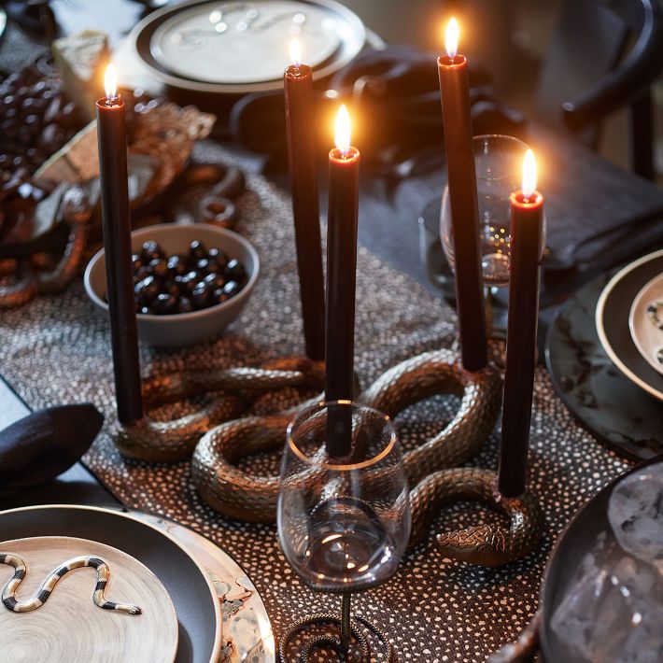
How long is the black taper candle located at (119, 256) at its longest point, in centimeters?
26

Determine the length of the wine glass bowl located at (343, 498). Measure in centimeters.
13

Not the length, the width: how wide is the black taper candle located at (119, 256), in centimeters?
2

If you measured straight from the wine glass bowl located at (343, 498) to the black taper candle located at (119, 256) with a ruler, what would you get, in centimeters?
28

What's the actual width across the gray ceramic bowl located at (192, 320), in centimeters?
15

